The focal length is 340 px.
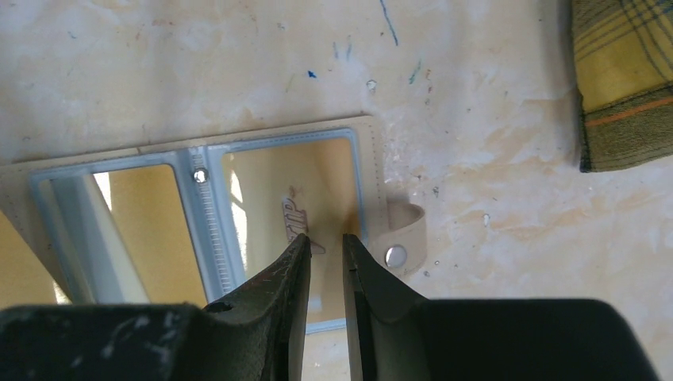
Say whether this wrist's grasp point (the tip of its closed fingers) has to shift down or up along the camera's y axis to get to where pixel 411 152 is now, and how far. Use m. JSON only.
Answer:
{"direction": "up", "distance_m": 0.039}

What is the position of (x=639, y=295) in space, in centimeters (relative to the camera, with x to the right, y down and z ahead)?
(16.5, 5.6, 18.5)

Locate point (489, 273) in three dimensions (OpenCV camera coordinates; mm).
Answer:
(78, 41, 175)

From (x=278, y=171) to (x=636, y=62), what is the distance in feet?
0.445

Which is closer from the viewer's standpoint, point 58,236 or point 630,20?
point 630,20

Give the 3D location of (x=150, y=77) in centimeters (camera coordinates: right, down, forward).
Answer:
(-7.7, -4.7, 14.0)

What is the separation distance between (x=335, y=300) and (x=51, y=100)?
0.149 metres

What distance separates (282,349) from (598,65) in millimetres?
147

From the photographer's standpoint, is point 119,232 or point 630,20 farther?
point 119,232

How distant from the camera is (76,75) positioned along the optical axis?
0.451ft

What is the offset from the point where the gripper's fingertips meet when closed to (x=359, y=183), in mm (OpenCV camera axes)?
(14, -24, 1)

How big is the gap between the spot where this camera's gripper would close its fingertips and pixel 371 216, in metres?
0.023

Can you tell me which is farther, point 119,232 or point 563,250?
point 563,250

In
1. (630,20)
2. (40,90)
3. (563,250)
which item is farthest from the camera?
(563,250)

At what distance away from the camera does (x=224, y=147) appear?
0.144 metres

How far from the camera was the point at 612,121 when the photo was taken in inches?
5.15

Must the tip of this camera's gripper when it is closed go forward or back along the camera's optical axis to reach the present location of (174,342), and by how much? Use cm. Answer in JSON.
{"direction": "back", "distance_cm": 11.6}

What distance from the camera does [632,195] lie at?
170mm

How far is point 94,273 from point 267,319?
0.418 ft

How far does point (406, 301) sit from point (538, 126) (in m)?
0.124

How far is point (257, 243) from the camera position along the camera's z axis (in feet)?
0.498

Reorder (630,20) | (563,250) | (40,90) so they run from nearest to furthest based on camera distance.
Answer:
(630,20) → (40,90) → (563,250)

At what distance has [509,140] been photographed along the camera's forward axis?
0.518 feet

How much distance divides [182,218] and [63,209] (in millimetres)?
48

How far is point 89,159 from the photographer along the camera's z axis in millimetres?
142

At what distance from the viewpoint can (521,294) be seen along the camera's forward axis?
0.179m

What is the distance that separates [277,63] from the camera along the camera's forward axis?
14.2 cm
